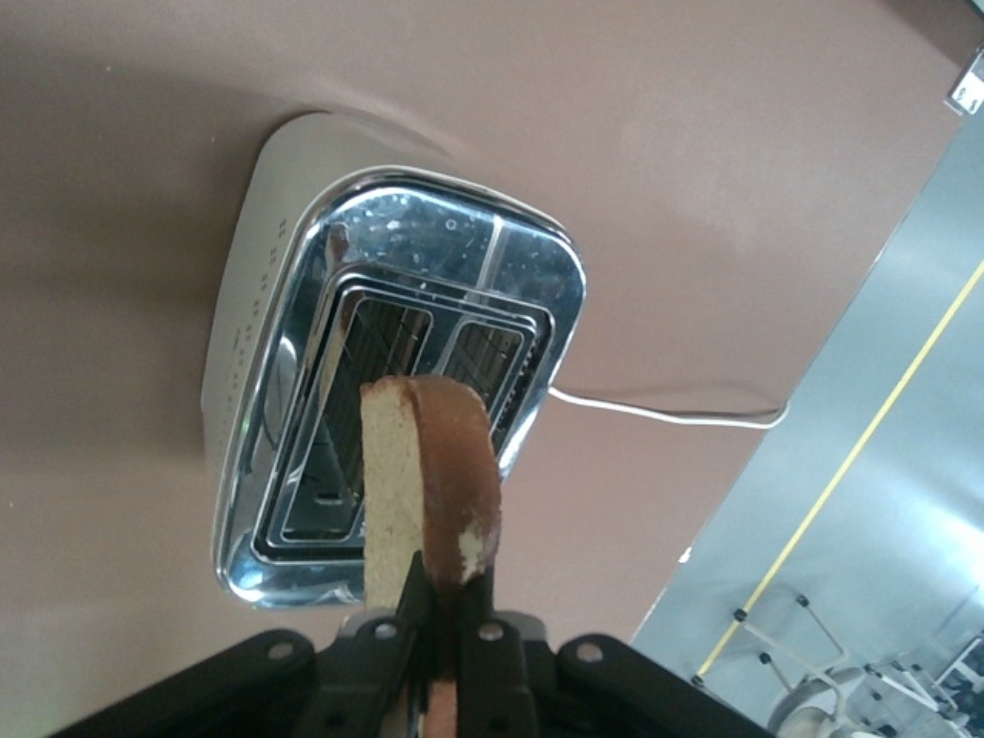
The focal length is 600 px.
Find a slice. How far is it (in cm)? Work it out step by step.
Position in the image: (423, 485)
Edge pixels: (428, 374), (434, 588)
Size in the image = sqrt((434 - 428)^2 + (588 - 374)^2) = 214 px
Real size ≈ 5.6 cm
Depth = focal length * real size / size in the image = 600 * 5.6 / 214 = 15.7 cm
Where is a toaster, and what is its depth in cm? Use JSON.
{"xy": [392, 331], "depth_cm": 27.8}
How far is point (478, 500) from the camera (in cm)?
14.3
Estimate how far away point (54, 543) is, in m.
0.448
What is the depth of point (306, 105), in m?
0.377
